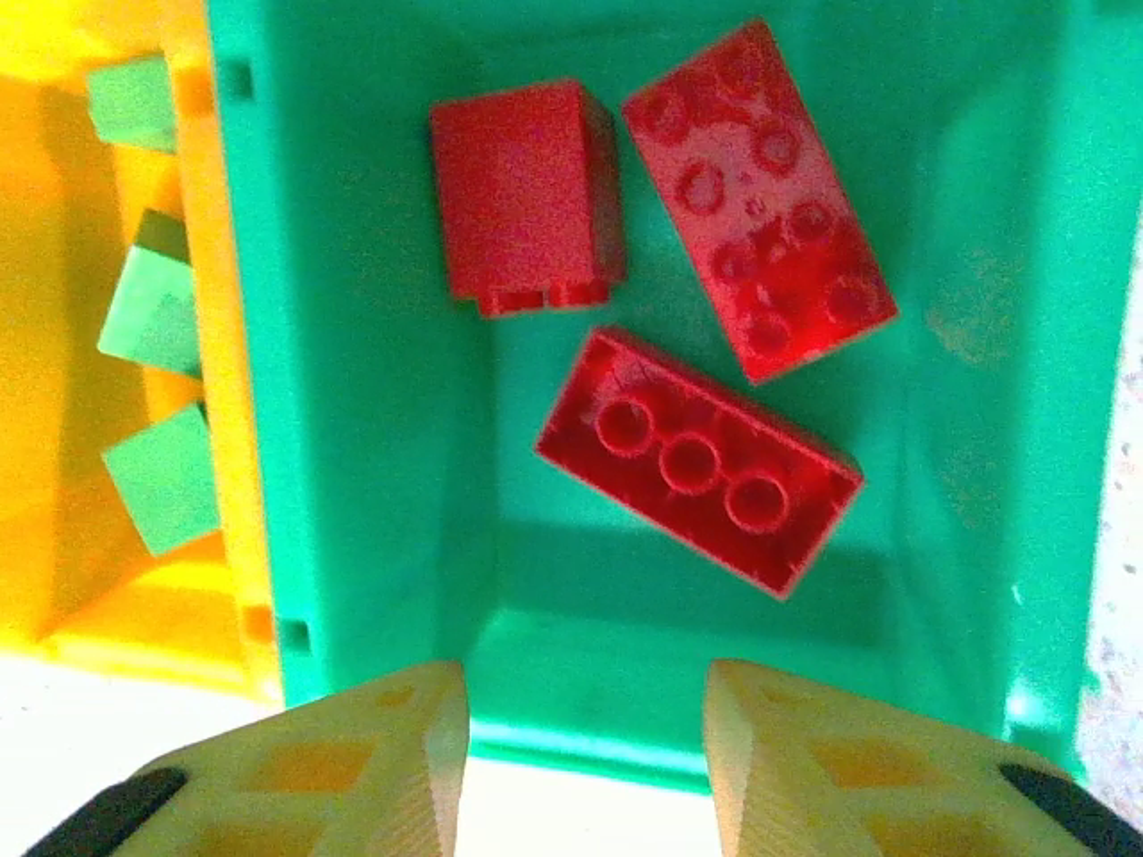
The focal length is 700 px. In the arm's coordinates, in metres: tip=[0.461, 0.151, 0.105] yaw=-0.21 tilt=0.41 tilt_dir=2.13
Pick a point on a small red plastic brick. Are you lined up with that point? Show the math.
Small red plastic brick: at (688, 454)
Spot straight below the gripper: (668, 546)
Error right in the picture ≈ 0.004 m
Error up in the picture ≈ 0.020 m
Picture right, in the arm's axes = (cos(yaw), sin(yaw)) = (cos(-0.21), sin(-0.21)) = (0.978, -0.208)
Picture up, in the arm's axes = (-sin(yaw), cos(yaw)) = (0.208, 0.978)
Move = error right × picture right + error up × picture up = 0.004 × (0.978, -0.208) + 0.020 × (0.208, 0.978) = (0.008, 0.019) m
Goal = tip + move = (0.461, 0.151) + (0.008, 0.019) = (0.469, 0.170) m
Distance to move = √(0.008² + 0.019²) = 0.021 m
Lined up (within 0.02 m)? 0.021 ≥ 0.02, so no
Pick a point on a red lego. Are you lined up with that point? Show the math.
Red lego: at (525, 156)
Spot straight below the gripper: (668, 546)
Error right in the picture ≈ -0.027 m
Error up in the picture ≈ 0.081 m
Picture right, in the arm's axes = (cos(yaw), sin(yaw)) = (cos(-0.21), sin(-0.21)) = (0.978, -0.208)
Picture up, in the arm's axes = (-sin(yaw), cos(yaw)) = (0.208, 0.978)
Move = error right × picture right + error up × picture up = -0.027 × (0.978, -0.208) + 0.081 × (0.208, 0.978) = (-0.010, 0.085) m
Goal = tip + move = (0.461, 0.151) + (-0.010, 0.085) = (0.451, 0.236) m
Distance to move = √((-0.010)² + 0.085²) = 0.086 m
Lined up (within 0.02 m)? 0.086 ≥ 0.02, so no
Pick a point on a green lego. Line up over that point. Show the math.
Green lego: at (133, 106)
Spot straight below the gripper: (668, 546)
Error right in the picture ≈ -0.122 m
Error up in the picture ≈ 0.100 m
Picture right, in the arm's axes = (cos(yaw), sin(yaw)) = (cos(-0.21), sin(-0.21)) = (0.978, -0.208)
Picture up, in the arm's axes = (-sin(yaw), cos(yaw)) = (0.208, 0.978)
Move = error right × picture right + error up × picture up = -0.122 × (0.978, -0.208) + 0.100 × (0.208, 0.978) = (-0.099, 0.123) m
Goal = tip + move = (0.461, 0.151) + (-0.099, 0.123) = (0.362, 0.274) m
Distance to move = √((-0.099)² + 0.123²) = 0.158 m
Lined up already (within 0.02 m)? 0.158 ≥ 0.02, so no
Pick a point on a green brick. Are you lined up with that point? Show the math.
Green brick: at (161, 468)
Spot straight below the gripper: (668, 546)
Error right in the picture ≈ -0.131 m
Error up in the picture ≈ 0.013 m
Picture right, in the arm's axes = (cos(yaw), sin(yaw)) = (cos(-0.21), sin(-0.21)) = (0.978, -0.208)
Picture up, in the arm's axes = (-sin(yaw), cos(yaw)) = (0.208, 0.978)
Move = error right × picture right + error up × picture up = -0.131 × (0.978, -0.208) + 0.013 × (0.208, 0.978) = (-0.125, 0.040) m
Goal = tip + move = (0.461, 0.151) + (-0.125, 0.040) = (0.336, 0.191) m
Distance to move = √((-0.125)² + 0.040²) = 0.131 m
Lined up (within 0.02 m)? 0.131 ≥ 0.02, so no
